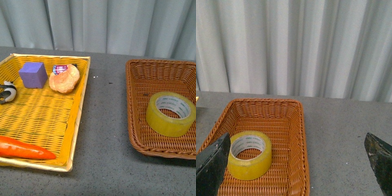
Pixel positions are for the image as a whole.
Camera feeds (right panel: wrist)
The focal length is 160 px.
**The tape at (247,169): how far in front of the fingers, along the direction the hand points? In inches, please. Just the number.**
5.7

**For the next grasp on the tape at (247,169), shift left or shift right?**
left

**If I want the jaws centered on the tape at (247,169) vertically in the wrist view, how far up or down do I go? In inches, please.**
8.8 down

